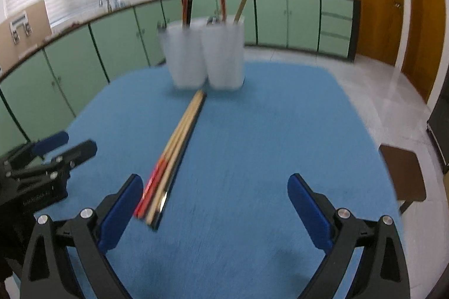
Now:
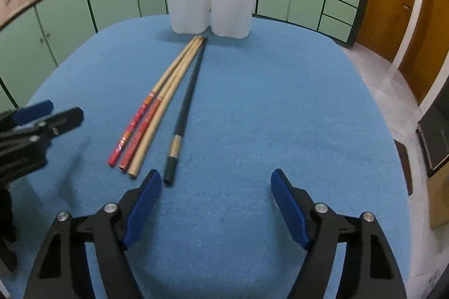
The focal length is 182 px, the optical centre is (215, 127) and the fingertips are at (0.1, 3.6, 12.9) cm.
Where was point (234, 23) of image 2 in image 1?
[228, 75]
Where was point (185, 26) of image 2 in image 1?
[186, 81]
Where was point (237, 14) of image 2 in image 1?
[230, 67]
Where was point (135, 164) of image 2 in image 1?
[151, 214]
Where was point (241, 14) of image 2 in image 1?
[234, 66]
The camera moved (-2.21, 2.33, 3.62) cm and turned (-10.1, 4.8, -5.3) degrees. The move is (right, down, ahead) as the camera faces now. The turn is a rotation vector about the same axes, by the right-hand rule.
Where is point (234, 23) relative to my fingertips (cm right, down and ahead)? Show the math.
Match in image 1: (228, 75)
Lens distortion: too large to triangulate
Estimated depth ≈ 25.3 cm
Right of the camera ≈ 2.9 cm
Down from the camera ≈ -16.4 cm
From the fingertips = (right, down, depth) − fingertips = (2.9, -16.4, 25.3) − (0.1, 3.6, 12.9) = (2.8, -20.0, 12.4) cm
Between the fingers? no
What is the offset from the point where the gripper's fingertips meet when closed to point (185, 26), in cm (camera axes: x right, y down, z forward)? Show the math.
Match in image 1: (186, 81)
Lens distortion: too large to triangulate
Estimated depth ≈ 27.5 cm
Right of the camera ≈ -5.2 cm
Down from the camera ≈ -17.3 cm
From the fingertips = (right, down, depth) − fingertips = (-5.2, -17.3, 27.5) − (0.1, 3.6, 12.9) = (-5.3, -20.9, 14.6) cm
Between the fingers? no
